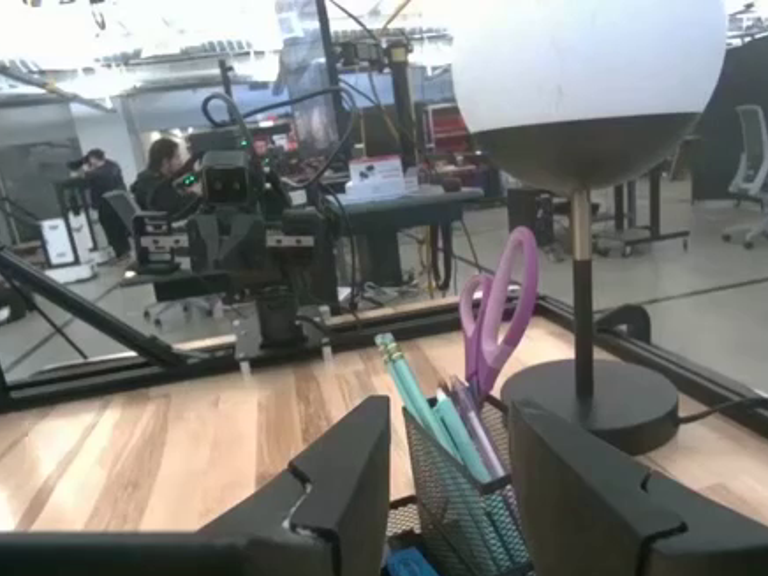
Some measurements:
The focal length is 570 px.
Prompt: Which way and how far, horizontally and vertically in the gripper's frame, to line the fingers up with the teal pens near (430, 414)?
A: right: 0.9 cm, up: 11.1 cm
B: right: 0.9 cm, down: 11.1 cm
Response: B: right: 0.9 cm, down: 11.1 cm

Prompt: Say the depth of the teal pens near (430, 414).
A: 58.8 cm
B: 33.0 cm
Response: B: 33.0 cm

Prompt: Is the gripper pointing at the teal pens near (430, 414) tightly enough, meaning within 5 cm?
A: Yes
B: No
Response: B: No

